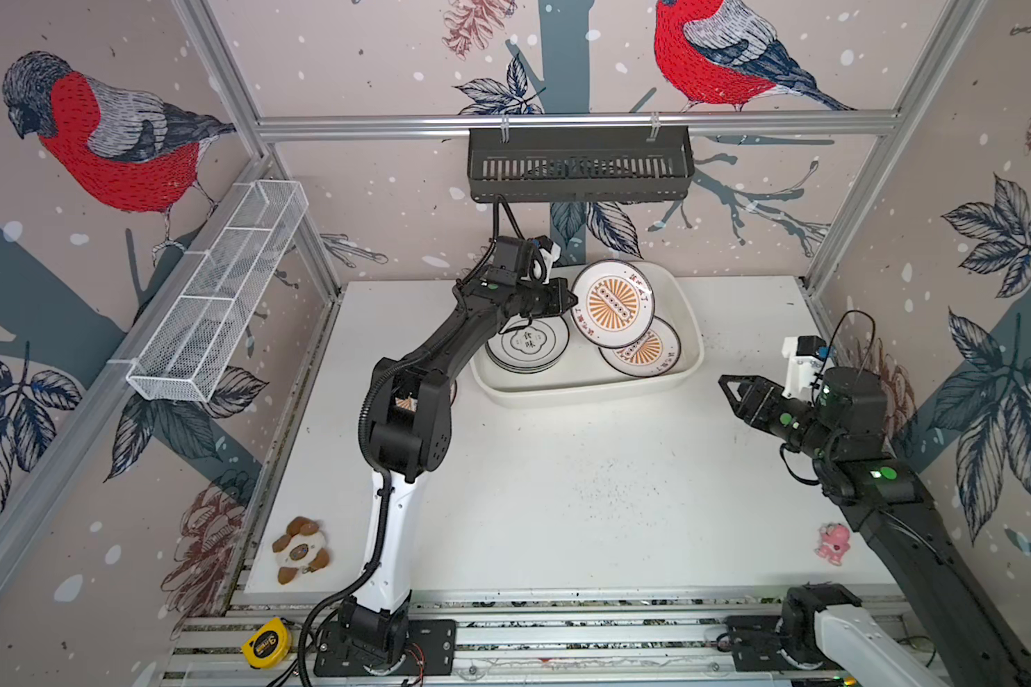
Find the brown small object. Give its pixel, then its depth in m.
(302, 549), 0.816 m
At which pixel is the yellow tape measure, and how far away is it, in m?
(267, 646), 0.736 m
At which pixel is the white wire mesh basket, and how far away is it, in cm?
(185, 356), 71.6 cm
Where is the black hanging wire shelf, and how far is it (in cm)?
(546, 164), 108.0 cm
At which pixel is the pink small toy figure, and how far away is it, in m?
(835, 537), 0.833 m
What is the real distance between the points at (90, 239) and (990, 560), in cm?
135.8
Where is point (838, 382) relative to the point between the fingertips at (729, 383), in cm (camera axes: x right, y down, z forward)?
5.5, -2.2, -19.5
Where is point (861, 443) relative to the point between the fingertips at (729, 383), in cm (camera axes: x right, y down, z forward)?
7.7, 4.7, -20.2
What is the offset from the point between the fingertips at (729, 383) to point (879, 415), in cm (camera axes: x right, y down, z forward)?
8.9, 1.2, -21.6
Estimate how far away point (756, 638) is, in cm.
74.9
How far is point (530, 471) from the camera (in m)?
0.932
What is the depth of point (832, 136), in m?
0.986
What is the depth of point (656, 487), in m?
0.913
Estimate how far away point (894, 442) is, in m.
0.992
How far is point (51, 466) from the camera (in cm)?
55.2
